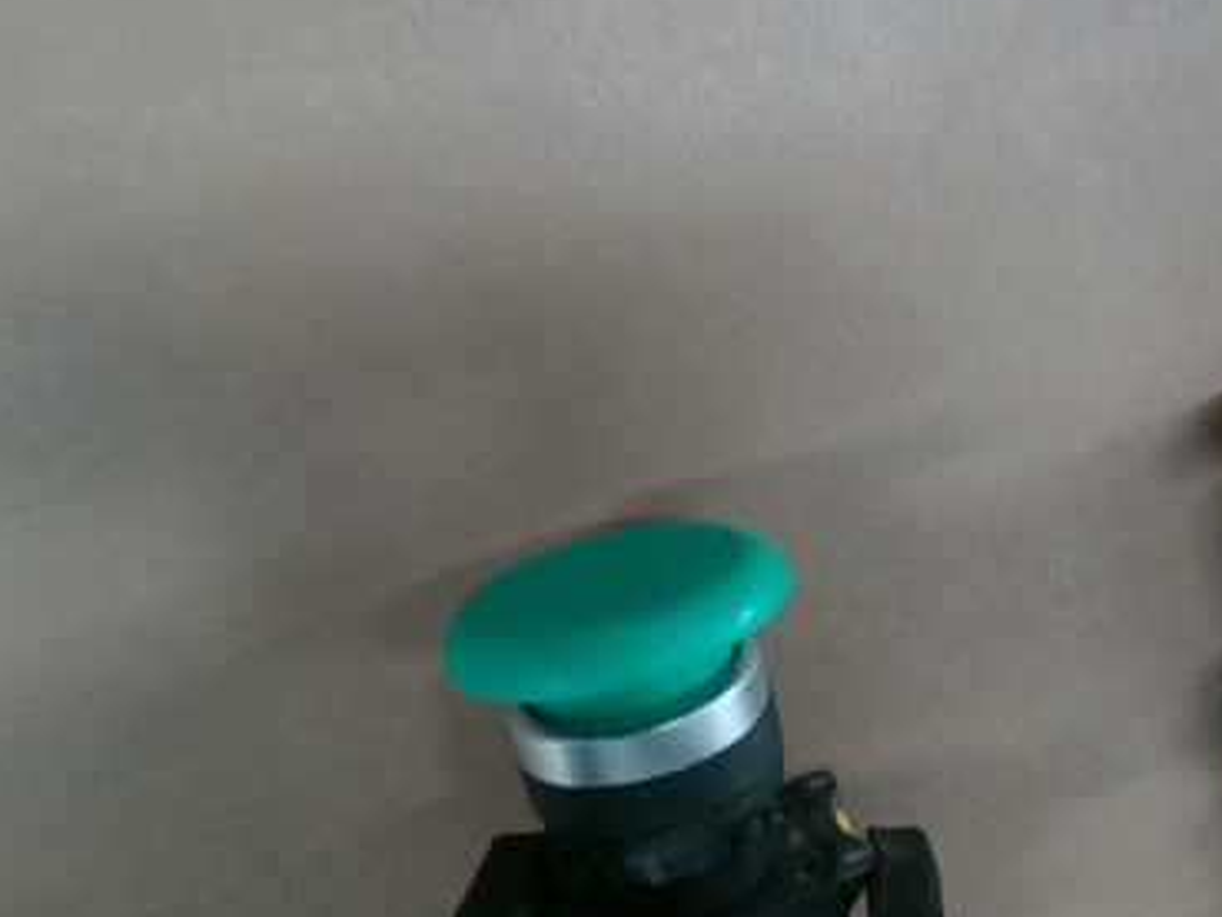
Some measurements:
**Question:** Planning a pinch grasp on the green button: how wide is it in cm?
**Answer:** 3.7

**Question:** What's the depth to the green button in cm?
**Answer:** 13.3

